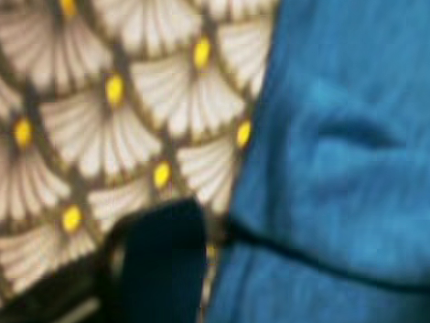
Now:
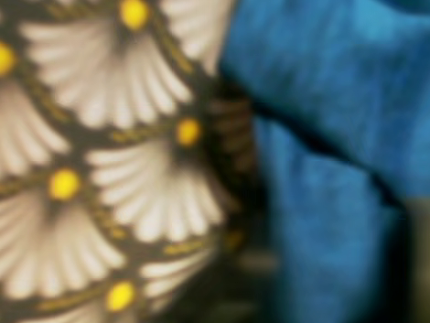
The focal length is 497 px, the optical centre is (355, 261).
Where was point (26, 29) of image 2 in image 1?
[91, 196]
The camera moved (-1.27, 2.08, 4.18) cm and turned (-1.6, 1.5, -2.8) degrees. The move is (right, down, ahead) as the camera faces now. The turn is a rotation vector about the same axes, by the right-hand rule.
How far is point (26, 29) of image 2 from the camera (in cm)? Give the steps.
In image 1: (91, 196)
Lens distortion: small
Corrected for the turn = (91, 196) rotated by (1.6, -1.5, 2.8) degrees = (77, 167)
Shift in y = 167 - 29 = 138 px
Pixels from centre = 167 - 261 = -94 px
Depth = (focal length × move down - pixels from centre × move ahead) / shift = (497 × 2.08 - (-94) × 4.18) / 138 = (1033.76 - (-392.92)) / 138 = 1426.68 / 138 = 10.3 cm
